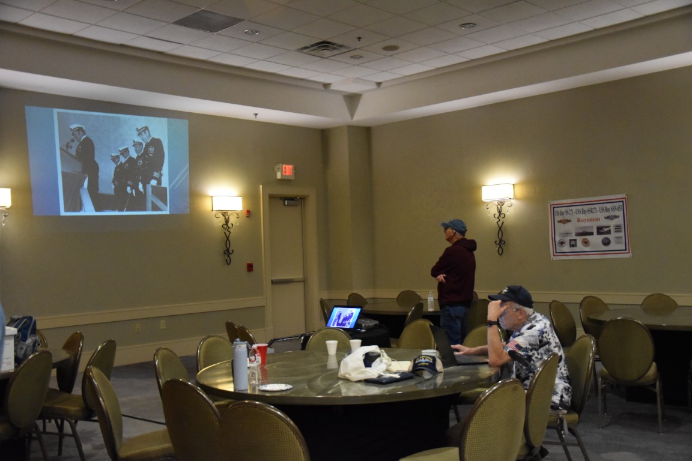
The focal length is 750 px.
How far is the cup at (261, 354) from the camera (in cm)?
473.5
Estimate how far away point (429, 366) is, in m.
4.073
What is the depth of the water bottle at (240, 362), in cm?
393.5
